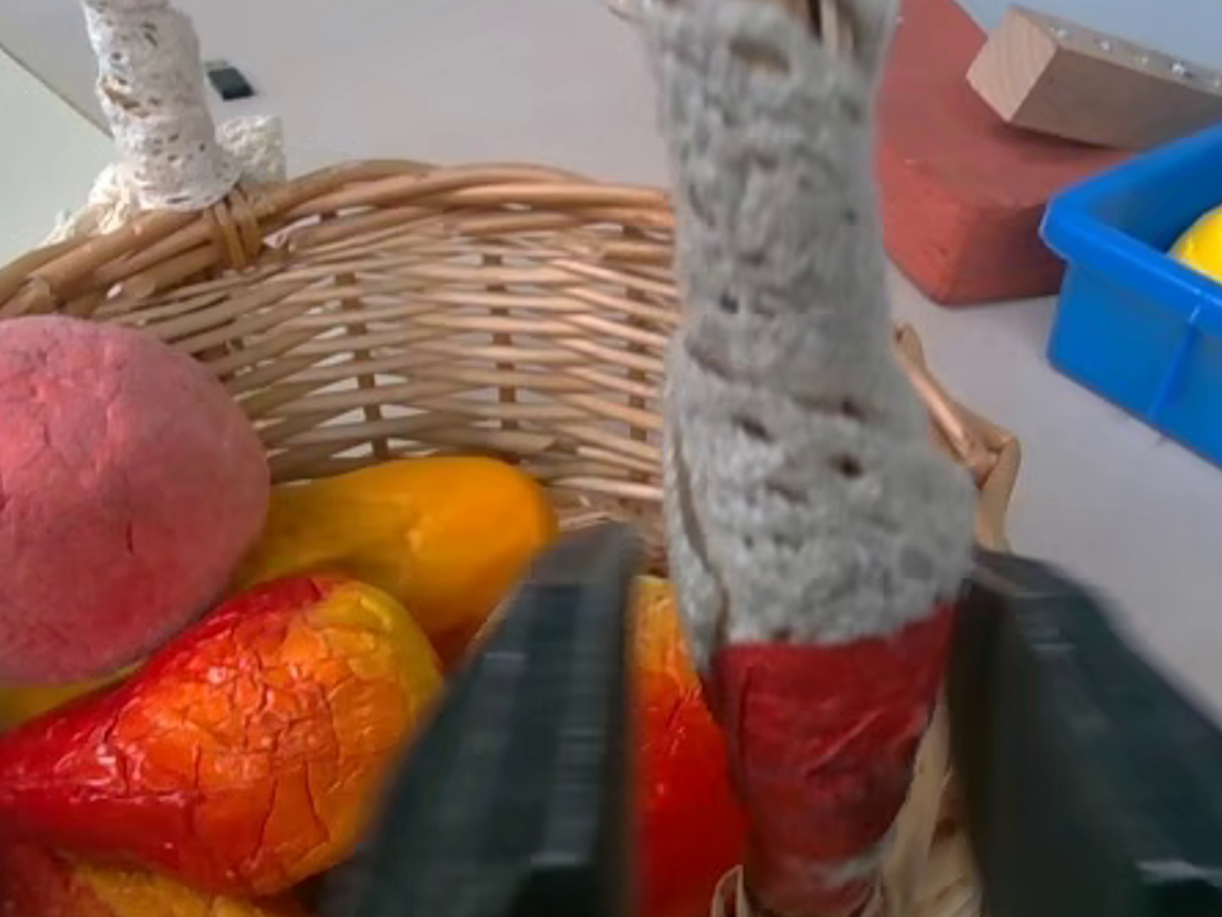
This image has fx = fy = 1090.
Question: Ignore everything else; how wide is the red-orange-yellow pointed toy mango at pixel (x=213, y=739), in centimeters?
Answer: 4 centimeters

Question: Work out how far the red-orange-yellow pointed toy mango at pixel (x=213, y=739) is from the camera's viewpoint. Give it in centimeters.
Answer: 15 centimeters

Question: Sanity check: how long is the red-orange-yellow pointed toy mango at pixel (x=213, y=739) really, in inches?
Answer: 2 inches

